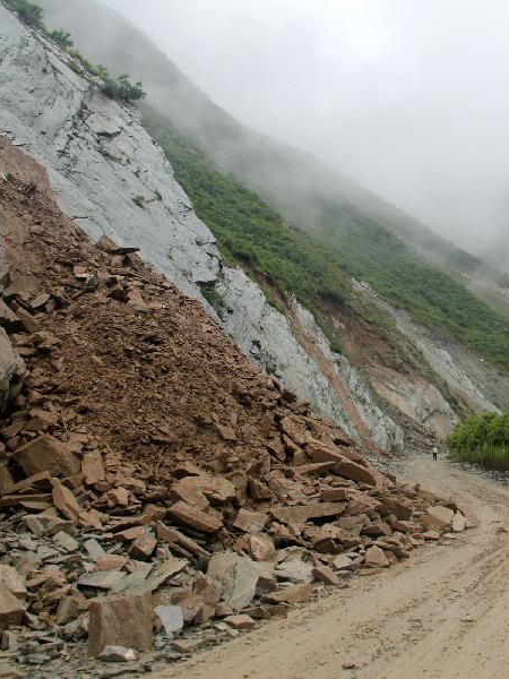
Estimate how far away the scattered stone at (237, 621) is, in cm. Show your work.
Endpoints: (223, 621), (254, 620)
Physical size ~ 34.4 cm
Size in pixels = sqrt((254 - 223)**2 + (621 - 620)**2) = 31 px
Focal length ~ 600 px
Distance = focal length * physical size / size in pixels = 600 * 34.4 / 31 = 665.8 cm
